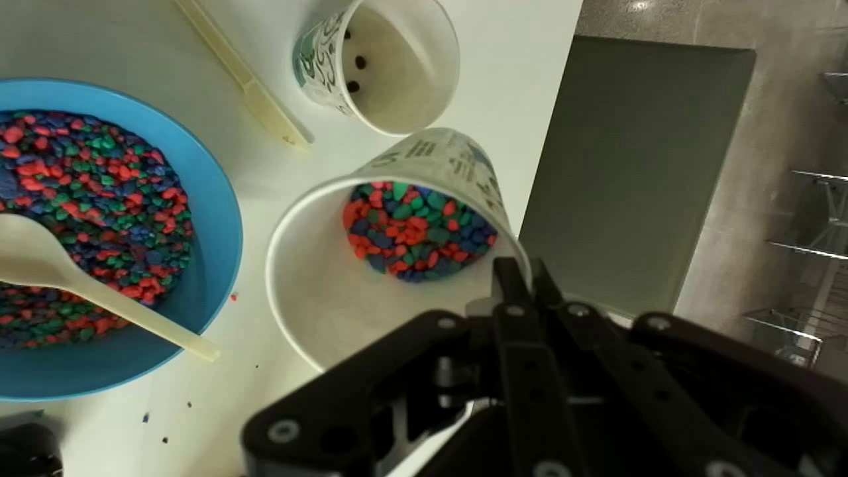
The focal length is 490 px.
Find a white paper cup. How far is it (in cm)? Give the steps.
Pixel: (399, 32)
Endpoints: (293, 67), (458, 67)
Apparent size = 458 - 293 = 165 px
Actual size: about 11.7 cm
Depth = focal length * actual size / apparent size = 490 * 11.7 / 165 = 34.7 cm
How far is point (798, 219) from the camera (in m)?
3.487
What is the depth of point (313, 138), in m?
0.391
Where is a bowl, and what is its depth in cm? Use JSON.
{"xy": [63, 371], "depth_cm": 28.3}
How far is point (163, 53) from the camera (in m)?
0.316
